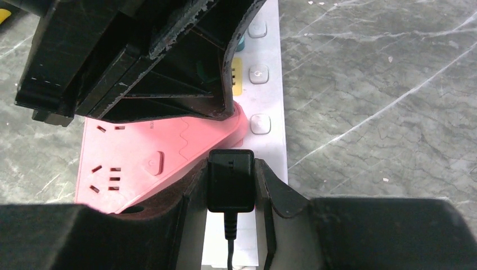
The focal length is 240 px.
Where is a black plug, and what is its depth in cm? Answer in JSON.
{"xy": [230, 185], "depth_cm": 13.4}
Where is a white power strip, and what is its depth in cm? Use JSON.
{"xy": [259, 98], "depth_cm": 19.5}
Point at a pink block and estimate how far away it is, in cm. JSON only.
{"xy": [138, 154], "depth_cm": 16.7}
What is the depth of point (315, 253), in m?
0.04
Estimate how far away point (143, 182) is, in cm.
16.2
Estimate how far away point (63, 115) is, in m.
0.08
